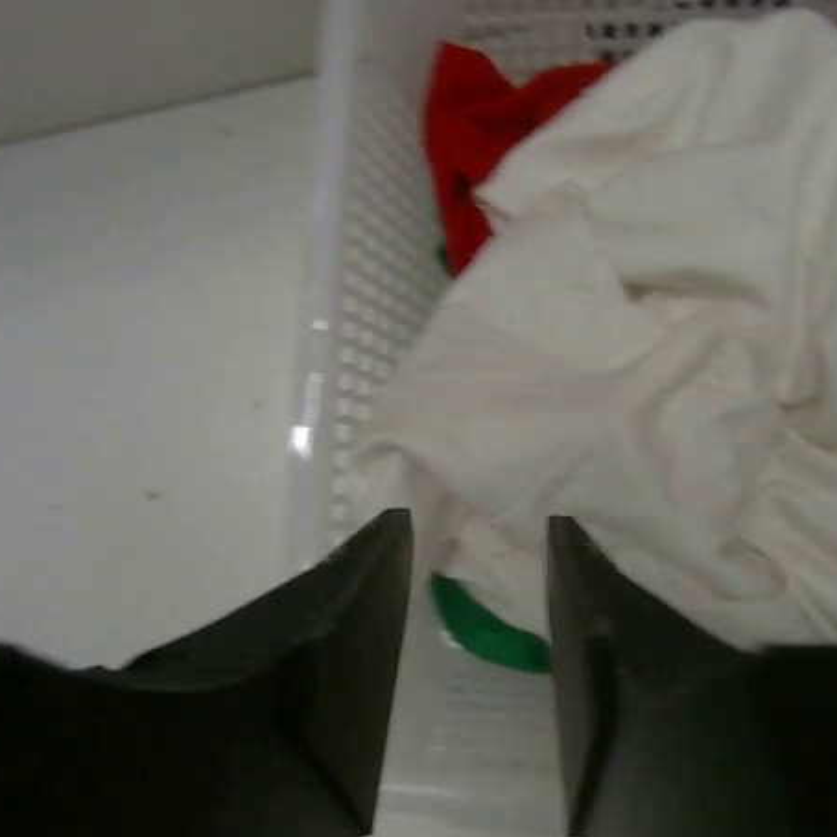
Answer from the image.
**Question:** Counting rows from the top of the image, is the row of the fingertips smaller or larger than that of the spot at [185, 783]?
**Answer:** The row number is smaller for the fingertips.

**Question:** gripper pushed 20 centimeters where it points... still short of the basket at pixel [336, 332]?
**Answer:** Nope

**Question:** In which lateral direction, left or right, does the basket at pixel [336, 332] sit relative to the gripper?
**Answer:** Left, judging by the image.

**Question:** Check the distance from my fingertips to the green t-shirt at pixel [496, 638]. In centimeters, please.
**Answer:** Approximately 18.4 centimeters.

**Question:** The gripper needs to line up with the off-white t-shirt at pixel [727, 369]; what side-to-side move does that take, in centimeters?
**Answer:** From here, 8.8 centimeters right.

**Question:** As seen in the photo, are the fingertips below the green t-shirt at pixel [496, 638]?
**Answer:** Nope.

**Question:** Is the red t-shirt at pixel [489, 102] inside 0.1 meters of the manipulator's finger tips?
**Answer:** Nope

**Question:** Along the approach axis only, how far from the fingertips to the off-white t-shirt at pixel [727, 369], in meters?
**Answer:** Looks like 0.114 meters.

